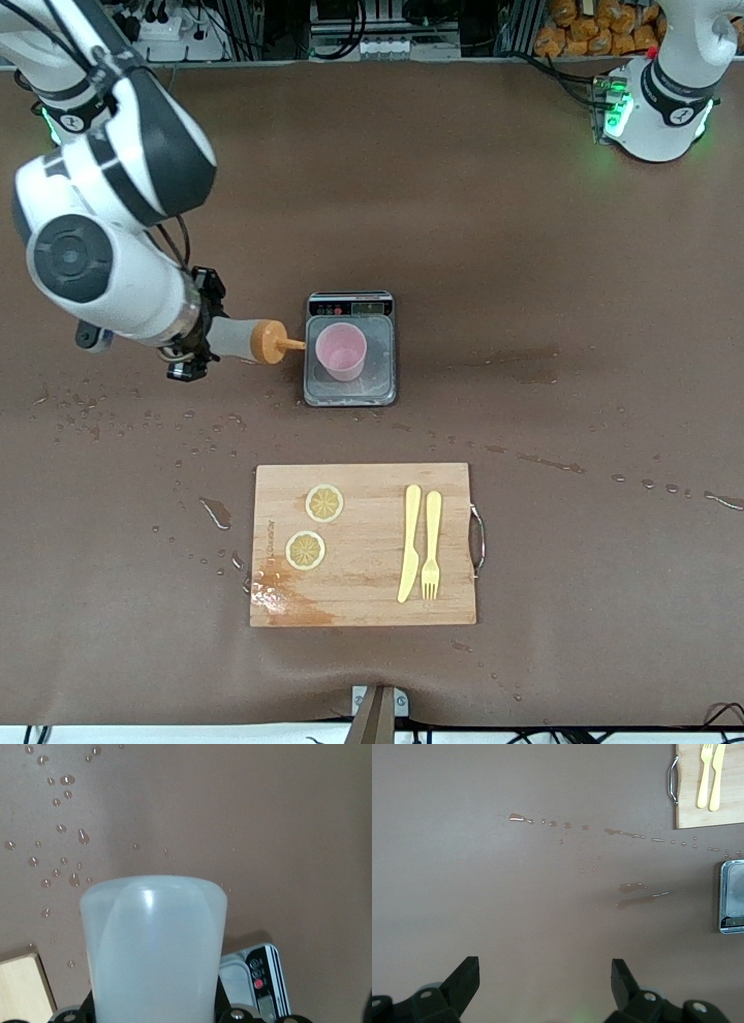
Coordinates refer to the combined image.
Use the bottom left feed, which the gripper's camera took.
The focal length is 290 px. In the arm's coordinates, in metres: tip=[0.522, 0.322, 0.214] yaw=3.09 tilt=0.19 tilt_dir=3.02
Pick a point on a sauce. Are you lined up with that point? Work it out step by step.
Sauce: at (154, 962)
Where the gripper would land: (159, 986)
Gap right in the image ~ -0.008 m
Gap up in the image ~ 0.035 m
Image right, in the arm's axes = (cos(yaw), sin(yaw)) = (cos(3.09), sin(3.09)) = (-0.999, 0.052)
Image up, in the arm's axes = (-sin(yaw), cos(yaw)) = (-0.052, -0.999)
Move = gap right * image right + gap up * image up = -0.008 * (-0.999, 0.052) + 0.035 * (-0.052, -0.999) = (0.006, -0.035) m
Target = tip + move = (0.522, 0.322) + (0.006, -0.035) = (0.528, 0.287) m
Length of the move = sqrt(0.006**2 + (-0.035)**2) = 0.036 m
Lined up (within 0.02 m)? 0.036 >= 0.02, so no
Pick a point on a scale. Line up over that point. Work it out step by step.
Scale: at (257, 985)
Where the gripper would land: (159, 986)
Gap right in the image ~ 0.156 m
Gap up in the image ~ -0.113 m
Image right, in the arm's axes = (cos(yaw), sin(yaw)) = (cos(3.09), sin(3.09)) = (-0.999, 0.052)
Image up, in the arm's axes = (-sin(yaw), cos(yaw)) = (-0.052, -0.999)
Move = gap right * image right + gap up * image up = 0.156 * (-0.999, 0.052) + (-0.113) * (-0.052, -0.999) = (-0.150, 0.121) m
Target = tip + move = (0.522, 0.322) + (-0.150, 0.121) = (0.372, 0.443) m
Length of the move = sqrt((-0.150)**2 + 0.121**2) = 0.193 m
Lined up before moving (within 0.02 m)? 0.193 >= 0.02, so no
